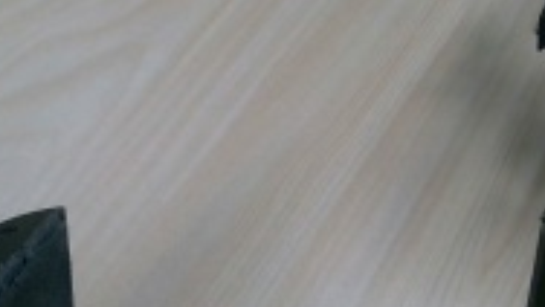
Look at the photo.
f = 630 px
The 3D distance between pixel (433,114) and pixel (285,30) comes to 8.0 cm.
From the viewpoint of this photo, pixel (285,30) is 30.0 cm away.
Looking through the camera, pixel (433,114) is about 30.3 cm away.
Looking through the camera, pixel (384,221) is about 26.0 cm away.
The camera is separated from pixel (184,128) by 25.1 cm.
